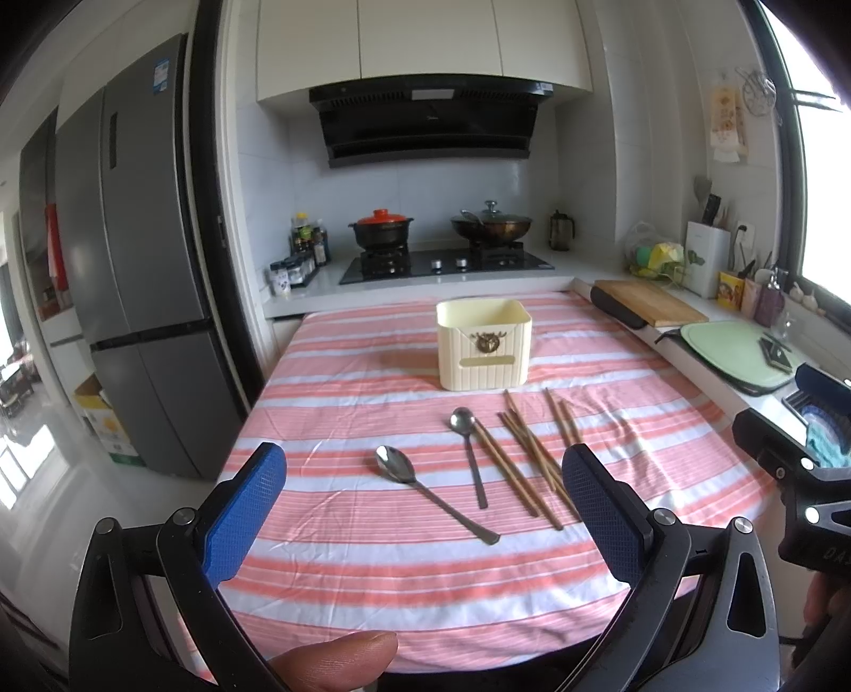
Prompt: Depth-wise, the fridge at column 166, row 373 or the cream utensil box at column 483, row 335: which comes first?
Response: The cream utensil box, it seems.

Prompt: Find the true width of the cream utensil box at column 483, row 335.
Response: 6.1 inches or so.

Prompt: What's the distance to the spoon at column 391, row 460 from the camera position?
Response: About 16.4 inches.

